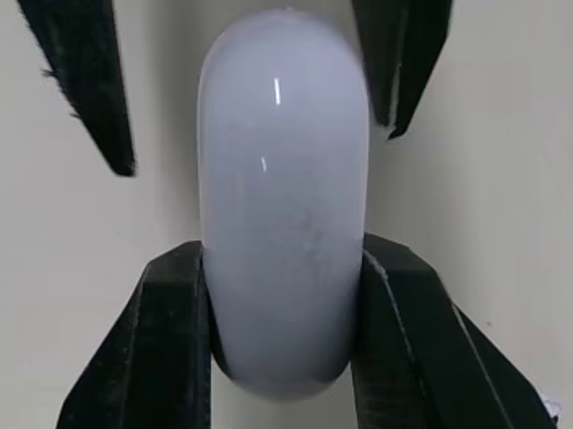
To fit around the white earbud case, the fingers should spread 20 mm.
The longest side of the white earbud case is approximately 50 mm.
